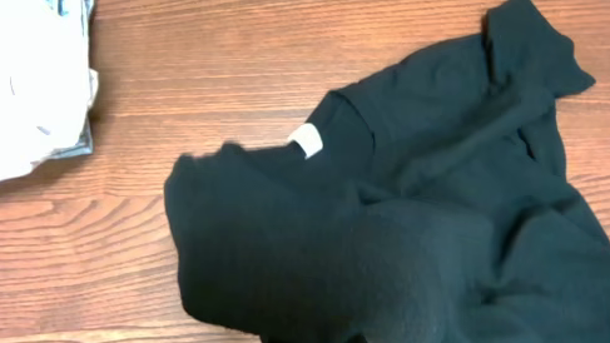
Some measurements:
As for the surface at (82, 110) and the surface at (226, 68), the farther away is the surface at (226, 68).
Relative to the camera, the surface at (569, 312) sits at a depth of 0.367 m.
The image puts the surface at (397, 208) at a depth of 0.381 m.
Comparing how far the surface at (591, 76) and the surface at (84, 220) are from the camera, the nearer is the surface at (84, 220).
